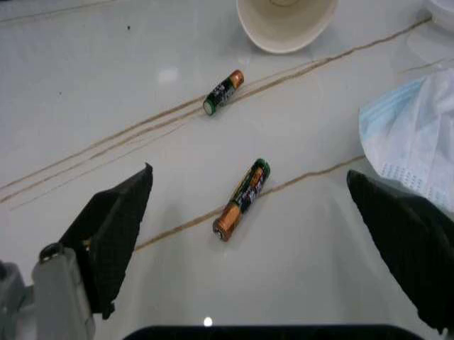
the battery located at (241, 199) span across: 1.1 centimetres
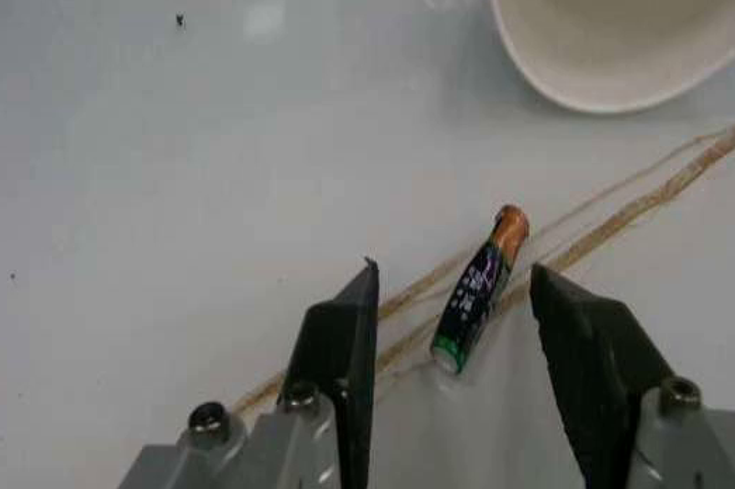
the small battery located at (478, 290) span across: 1.3 centimetres
